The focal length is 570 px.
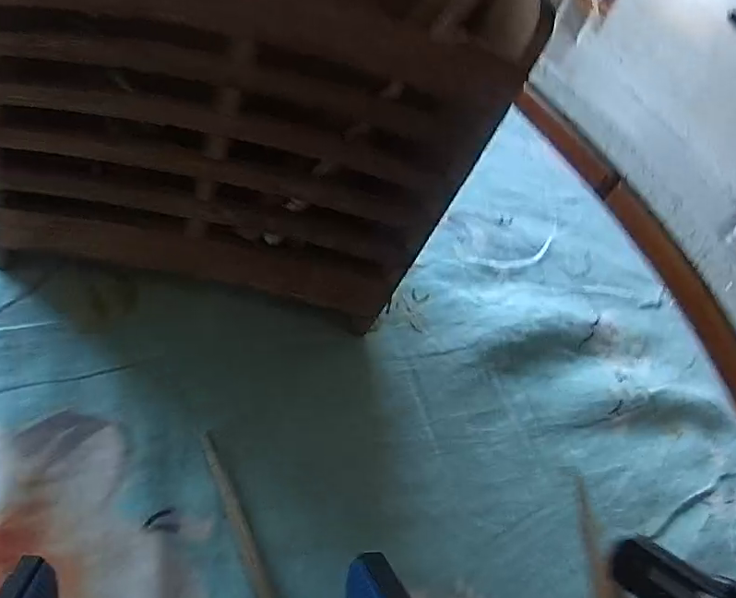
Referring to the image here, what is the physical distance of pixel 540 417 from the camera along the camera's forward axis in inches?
8.95

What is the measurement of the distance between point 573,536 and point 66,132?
0.710 feet

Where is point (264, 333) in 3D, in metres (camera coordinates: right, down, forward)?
(-0.035, 0.012, 0.191)

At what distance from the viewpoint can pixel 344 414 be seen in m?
0.18

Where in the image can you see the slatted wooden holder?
(216,163)

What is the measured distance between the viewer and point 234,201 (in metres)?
0.17

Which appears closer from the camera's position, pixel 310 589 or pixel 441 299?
pixel 310 589

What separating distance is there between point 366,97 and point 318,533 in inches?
4.71

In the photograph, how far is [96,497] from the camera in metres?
0.13

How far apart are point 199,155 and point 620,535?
0.21 m

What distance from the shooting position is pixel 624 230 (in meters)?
0.48

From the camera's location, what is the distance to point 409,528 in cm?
16.4

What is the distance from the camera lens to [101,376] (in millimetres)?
152

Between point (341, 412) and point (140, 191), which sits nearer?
point (140, 191)

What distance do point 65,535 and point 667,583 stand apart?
19.3 centimetres

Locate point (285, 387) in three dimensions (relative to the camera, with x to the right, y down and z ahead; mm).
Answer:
(-26, 28, 179)

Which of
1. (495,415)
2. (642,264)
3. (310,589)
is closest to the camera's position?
(310,589)

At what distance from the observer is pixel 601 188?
1.632 ft
